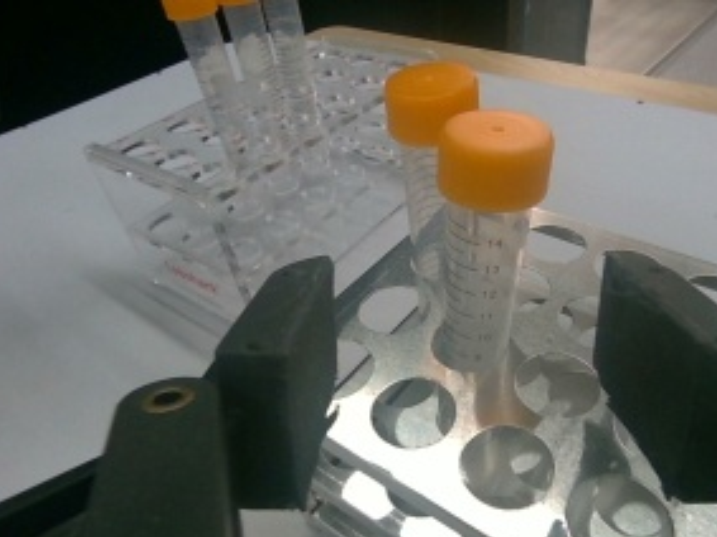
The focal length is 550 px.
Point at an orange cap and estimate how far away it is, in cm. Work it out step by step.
Position in the image: (429, 92)
Edges: (386, 103), (477, 103)
Apparent span = 477 − 386 = 91 px
Actual span ≈ 2.0 cm
Distance from the camera = focal length × actual span / apparent span = 550 × 2.0 / 91 = 12.1 cm
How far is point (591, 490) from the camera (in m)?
0.105
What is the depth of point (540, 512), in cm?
10.3
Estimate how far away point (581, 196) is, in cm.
31.1
